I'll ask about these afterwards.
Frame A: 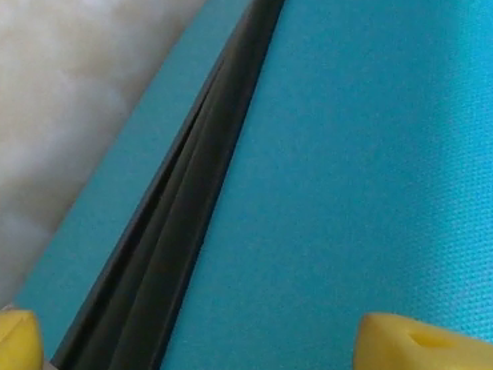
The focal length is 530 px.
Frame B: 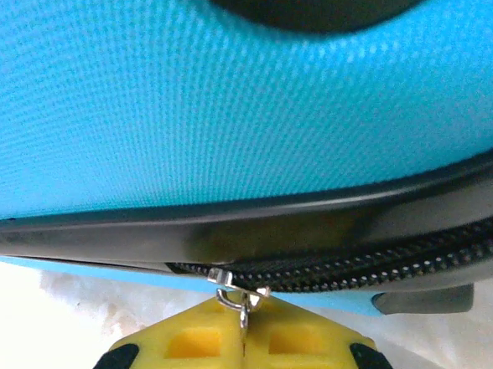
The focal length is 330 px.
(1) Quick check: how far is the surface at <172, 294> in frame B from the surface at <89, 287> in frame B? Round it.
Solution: 0.08 metres
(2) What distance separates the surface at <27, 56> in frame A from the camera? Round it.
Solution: 0.24 metres
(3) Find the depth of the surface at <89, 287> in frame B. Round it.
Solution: 0.24 metres
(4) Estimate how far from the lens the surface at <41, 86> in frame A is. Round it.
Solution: 0.25 metres
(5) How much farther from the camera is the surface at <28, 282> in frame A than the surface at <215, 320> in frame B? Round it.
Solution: 0.15 metres
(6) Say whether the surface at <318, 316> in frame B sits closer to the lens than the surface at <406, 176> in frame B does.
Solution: nope
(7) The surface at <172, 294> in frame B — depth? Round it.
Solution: 0.20 metres
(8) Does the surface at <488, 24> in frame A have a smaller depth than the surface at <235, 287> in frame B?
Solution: nope
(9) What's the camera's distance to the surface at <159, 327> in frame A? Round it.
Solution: 0.14 metres
